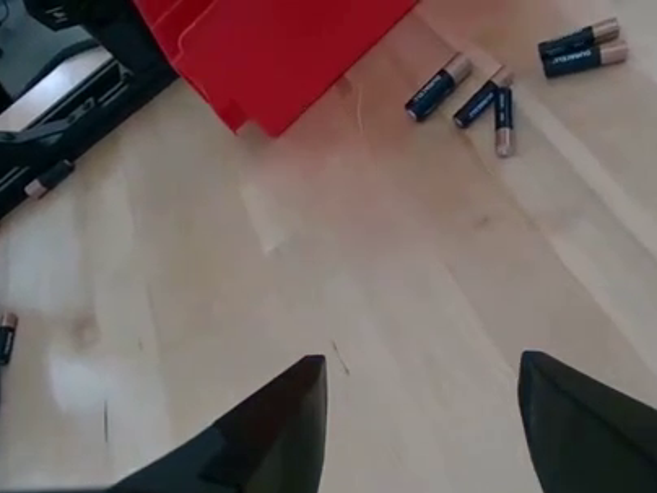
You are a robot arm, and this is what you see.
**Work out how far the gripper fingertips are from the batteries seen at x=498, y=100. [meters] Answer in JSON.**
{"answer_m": 0.239}

